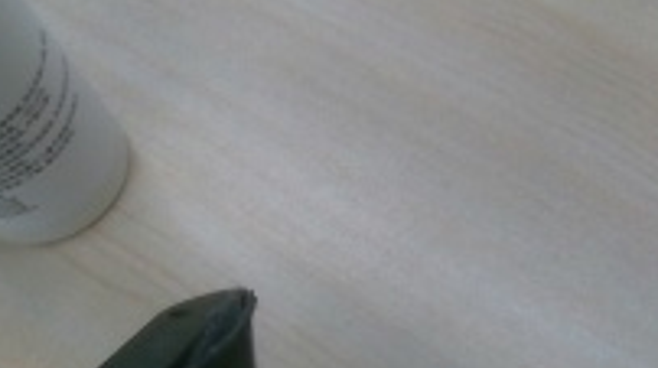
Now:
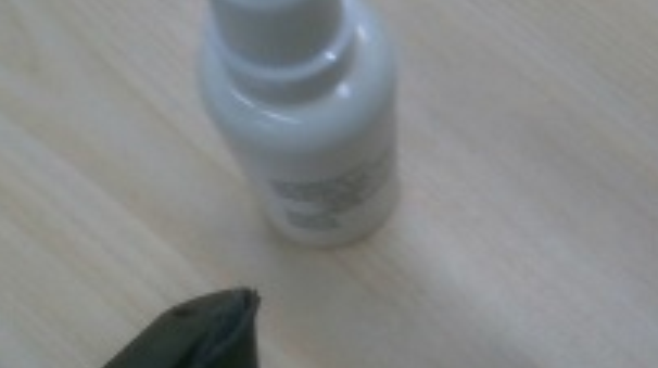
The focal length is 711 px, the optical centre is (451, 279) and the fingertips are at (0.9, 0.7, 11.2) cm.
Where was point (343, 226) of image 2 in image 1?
[40, 208]
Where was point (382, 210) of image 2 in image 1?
[106, 187]
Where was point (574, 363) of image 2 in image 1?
[363, 328]
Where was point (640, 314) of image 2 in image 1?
[435, 258]
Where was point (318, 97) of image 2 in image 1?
out of view
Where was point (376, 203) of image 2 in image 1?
[79, 175]
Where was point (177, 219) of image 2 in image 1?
out of view
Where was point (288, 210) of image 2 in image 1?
out of view
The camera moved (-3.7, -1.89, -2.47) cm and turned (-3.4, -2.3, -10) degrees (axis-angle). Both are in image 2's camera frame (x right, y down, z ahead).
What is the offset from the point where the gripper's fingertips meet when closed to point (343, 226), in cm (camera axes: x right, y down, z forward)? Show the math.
Same point in image 1: (40, 208)
Lens distortion: small
With the camera's turn undone = (40, 208) rotated by (3.4, 2.3, 10) degrees = (95, 100)
Parallax in x = 95 - 343 = -248 px
Pixels from centre = 95 - 451 = -356 px
Depth = (focal length · move right - pixels from centre · move ahead) / parallax = (711 · (-3.7) - (-356) · (-2.47)) / (-248) = (-2630.7 - 879.32) / (-248) = -3510.02 / (-248) = 14.2 cm
Right of the camera = (x - centre x) · depth / focal length = (343 - 451) · 14.2 / 711 = -2.2 cm
Down from the camera = (y - centre y) · depth / focal length = (226 - 279) · 14.2 / 711 = -1.1 cm
Offset = (right, down, depth) - fingertips = (-2.2, -1.1, 14.2) - (0.9, 0.7, 11.2) = (-3.1, -1.8, 3.0) cm
Between the fingers? no
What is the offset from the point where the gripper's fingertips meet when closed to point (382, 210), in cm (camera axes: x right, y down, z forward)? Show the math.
Same point in image 1: (106, 187)
Lens distortion: small
With the camera's turn undone = (106, 187) rotated by (3.4, 2.3, 10) degrees = (161, 90)
Parallax in x = 161 - 382 = -221 px
Pixels from centre = 161 - 451 = -290 px
Depth = (focal length · move right - pixels from centre · move ahead) / parallax = (711 · (-3.7) - (-290) · (-2.47)) / (-221) = (-2630.7 - 716.3) / (-221) = -3347 / (-221) = 15.1 cm
Right of the camera = (x - centre x) · depth / focal length = (382 - 451) · 15.1 / 711 = -1.5 cm
Down from the camera = (y - centre y) · depth / focal length = (210 - 279) · 15.1 / 711 = -1.5 cm
Offset = (right, down, depth) - fingertips = (-1.5, -1.5, 15.1) - (0.9, 0.7, 11.2) = (-2.4, -2.2, 3.9) cm
Between the fingers? no
